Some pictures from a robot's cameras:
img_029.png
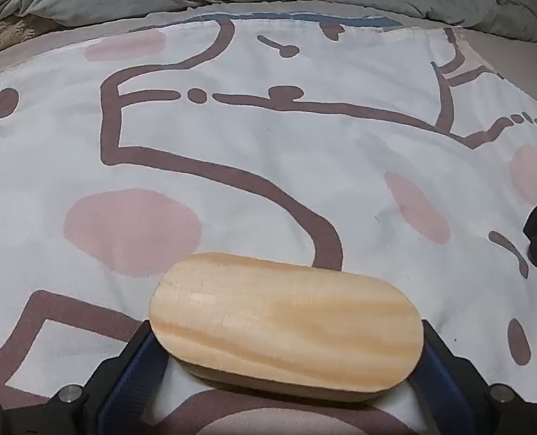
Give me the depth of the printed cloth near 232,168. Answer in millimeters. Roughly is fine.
~163 mm
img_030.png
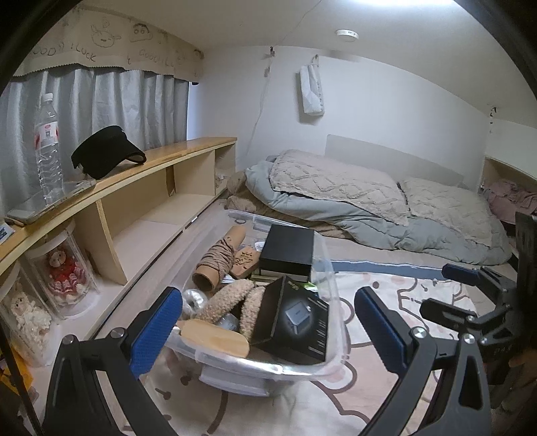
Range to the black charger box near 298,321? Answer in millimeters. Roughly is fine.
~242 mm
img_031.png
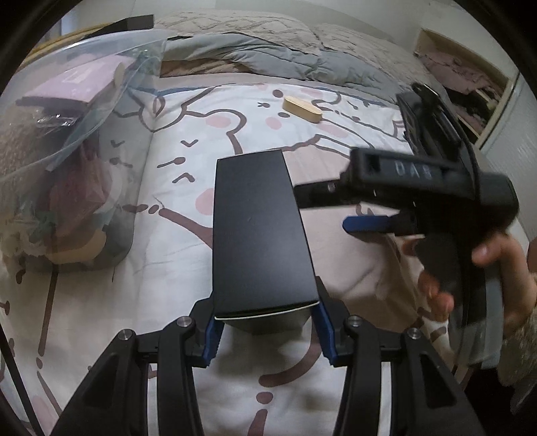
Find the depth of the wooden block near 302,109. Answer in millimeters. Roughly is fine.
~358 mm
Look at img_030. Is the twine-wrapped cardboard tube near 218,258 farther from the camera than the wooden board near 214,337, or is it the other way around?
The twine-wrapped cardboard tube
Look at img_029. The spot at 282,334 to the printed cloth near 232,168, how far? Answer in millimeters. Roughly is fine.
~94 mm
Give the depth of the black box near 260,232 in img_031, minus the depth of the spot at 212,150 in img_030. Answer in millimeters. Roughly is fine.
-826 mm
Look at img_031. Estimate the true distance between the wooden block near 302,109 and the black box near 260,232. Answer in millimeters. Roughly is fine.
~360 mm
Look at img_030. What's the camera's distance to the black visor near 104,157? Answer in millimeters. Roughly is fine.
~351 mm
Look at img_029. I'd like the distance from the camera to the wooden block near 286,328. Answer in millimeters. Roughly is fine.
~92 mm
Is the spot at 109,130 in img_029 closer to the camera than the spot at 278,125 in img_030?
Yes
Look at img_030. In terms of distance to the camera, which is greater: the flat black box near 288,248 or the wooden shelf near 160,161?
The wooden shelf
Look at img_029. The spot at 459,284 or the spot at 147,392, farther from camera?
The spot at 459,284
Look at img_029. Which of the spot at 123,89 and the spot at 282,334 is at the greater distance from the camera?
The spot at 123,89
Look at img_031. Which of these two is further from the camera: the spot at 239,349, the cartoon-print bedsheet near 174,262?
The cartoon-print bedsheet near 174,262
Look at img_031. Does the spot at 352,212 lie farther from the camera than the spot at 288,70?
No
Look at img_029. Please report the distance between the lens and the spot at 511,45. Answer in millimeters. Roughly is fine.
~528 mm
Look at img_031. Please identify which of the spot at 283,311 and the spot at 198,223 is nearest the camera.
The spot at 283,311
